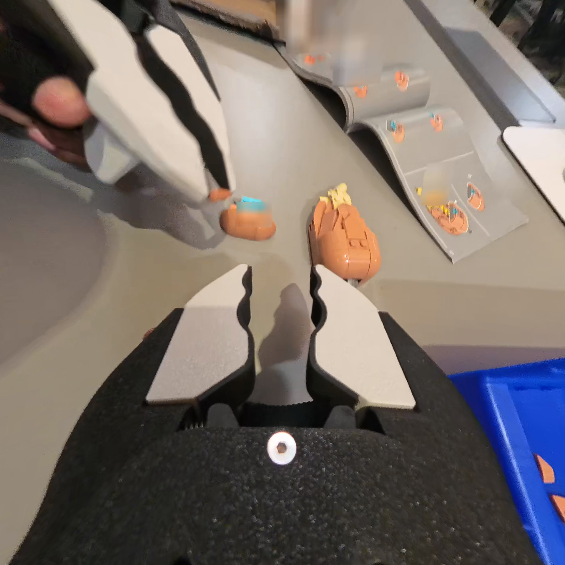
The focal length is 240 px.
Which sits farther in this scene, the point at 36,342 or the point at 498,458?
the point at 36,342

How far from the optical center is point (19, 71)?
9.1cm

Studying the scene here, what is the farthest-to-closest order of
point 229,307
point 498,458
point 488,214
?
point 488,214 → point 498,458 → point 229,307

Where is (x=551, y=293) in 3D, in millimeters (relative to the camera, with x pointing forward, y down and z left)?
(226, 10, -256)

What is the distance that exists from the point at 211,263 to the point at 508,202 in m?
0.326

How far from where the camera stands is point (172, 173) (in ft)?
0.352

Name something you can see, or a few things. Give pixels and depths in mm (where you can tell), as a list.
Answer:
- teal brick (252,204)
- open instruction booklet (428,153): 250 mm

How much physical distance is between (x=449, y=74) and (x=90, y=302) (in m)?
0.552

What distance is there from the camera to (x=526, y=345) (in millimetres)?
198

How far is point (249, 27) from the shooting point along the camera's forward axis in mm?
306

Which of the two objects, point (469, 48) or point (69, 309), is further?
point (469, 48)

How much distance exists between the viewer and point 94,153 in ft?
0.400

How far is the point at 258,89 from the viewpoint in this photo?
0.904ft

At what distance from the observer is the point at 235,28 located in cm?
31.9

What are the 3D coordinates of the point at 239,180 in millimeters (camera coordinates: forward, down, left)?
(217, -93, 40)

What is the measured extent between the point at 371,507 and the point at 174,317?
0.255 feet

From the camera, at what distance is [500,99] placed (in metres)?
0.363

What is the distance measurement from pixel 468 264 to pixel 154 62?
27.7cm
